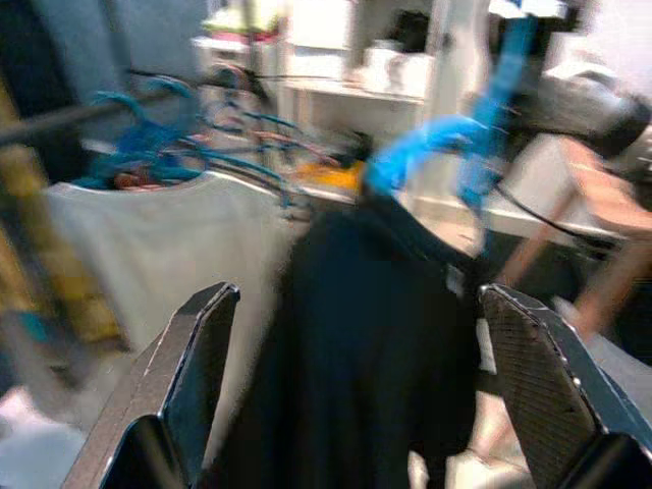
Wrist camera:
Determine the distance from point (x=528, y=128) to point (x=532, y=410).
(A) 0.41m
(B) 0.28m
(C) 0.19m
(B)
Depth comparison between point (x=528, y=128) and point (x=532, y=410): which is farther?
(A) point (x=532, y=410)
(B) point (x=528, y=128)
(B)
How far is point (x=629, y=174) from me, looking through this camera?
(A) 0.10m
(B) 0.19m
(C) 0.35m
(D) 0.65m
(C)
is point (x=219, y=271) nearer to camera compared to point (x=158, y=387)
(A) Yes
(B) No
(B)
